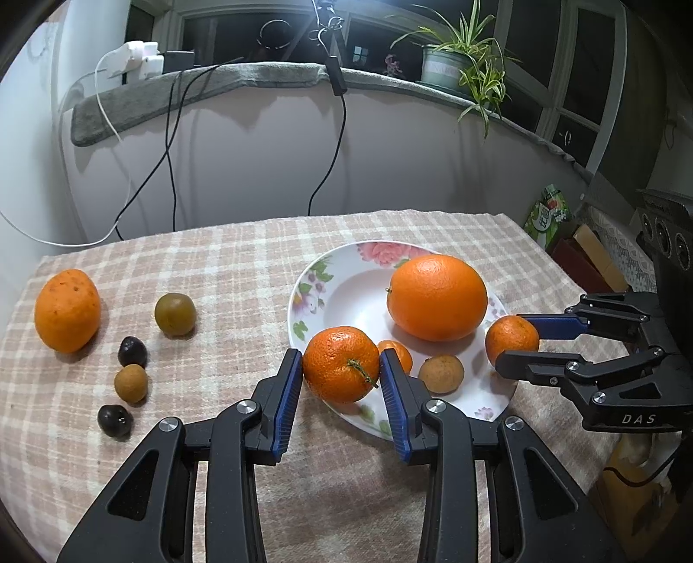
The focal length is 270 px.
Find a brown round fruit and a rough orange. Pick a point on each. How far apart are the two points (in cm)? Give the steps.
Brown round fruit: pixel (131, 383), depth ≈ 12.4 cm
Rough orange: pixel (436, 294), depth ≈ 16.4 cm
Gap across the image ≈ 20.6 cm
Depth gap = 16.4 − 12.4 = 4.0 cm
Total distance = √(gap across the image² + depth gap²) = √(20.6² + 4.0²) = 21.0 cm
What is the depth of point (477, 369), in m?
0.174
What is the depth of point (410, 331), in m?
0.182
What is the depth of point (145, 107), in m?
0.244
